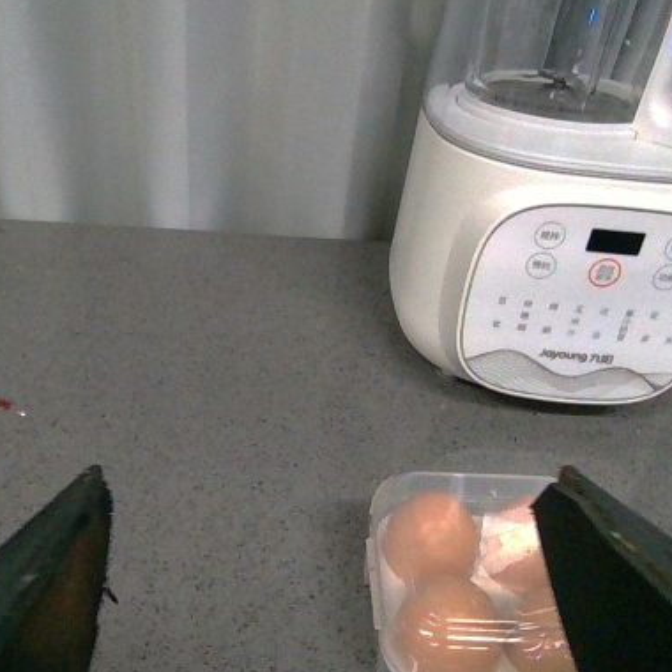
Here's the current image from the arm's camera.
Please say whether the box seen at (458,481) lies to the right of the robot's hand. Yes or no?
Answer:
yes
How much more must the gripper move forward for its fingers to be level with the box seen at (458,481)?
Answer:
16.7 cm
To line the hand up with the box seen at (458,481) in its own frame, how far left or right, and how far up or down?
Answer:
8.2 cm to the right / 14.4 cm down
